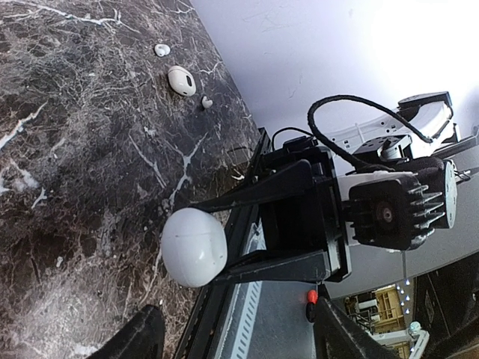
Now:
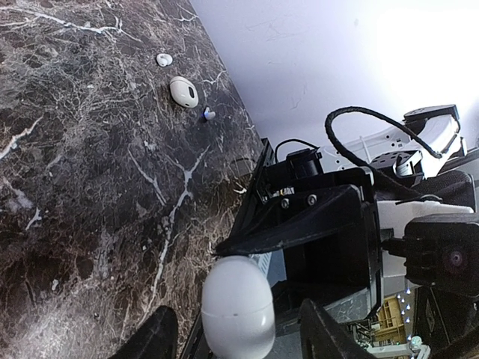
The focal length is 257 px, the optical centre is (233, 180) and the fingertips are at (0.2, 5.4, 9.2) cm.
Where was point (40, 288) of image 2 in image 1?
[45, 265]
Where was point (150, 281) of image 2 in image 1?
[151, 261]
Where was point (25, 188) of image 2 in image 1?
[31, 168]
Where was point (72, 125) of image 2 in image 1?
[76, 110]
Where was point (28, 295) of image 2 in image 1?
[34, 271]
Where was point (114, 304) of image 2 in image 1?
[117, 281]
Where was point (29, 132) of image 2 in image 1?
[34, 116]
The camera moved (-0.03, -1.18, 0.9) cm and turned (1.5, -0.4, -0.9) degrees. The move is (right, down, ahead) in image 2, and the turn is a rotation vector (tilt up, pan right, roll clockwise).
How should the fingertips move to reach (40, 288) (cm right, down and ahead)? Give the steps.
Match in image 1: (45, 265)
Lens distortion: too large to triangulate
Depth by eye ≈ 12.2 cm
Right of the camera ≈ -12.4 cm
Down from the camera ≈ 6.9 cm
From the fingertips = (right, down, depth) − fingertips = (-12.4, 6.9, 12.2) − (0.2, 5.4, 9.2) = (-12.6, 1.5, 3.0) cm
If I closed now, would that point be between the fingertips? no
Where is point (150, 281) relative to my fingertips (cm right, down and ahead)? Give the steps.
Match in image 1: (151, 261)
Lens distortion: too large to triangulate
Depth by eye ≈ 21.2 cm
Right of the camera ≈ -7.5 cm
Down from the camera ≈ 9.1 cm
From the fingertips = (right, down, depth) − fingertips = (-7.5, 9.1, 21.2) − (0.2, 5.4, 9.2) = (-7.7, 3.7, 12.0) cm
If I closed now, would that point be between the fingertips? no
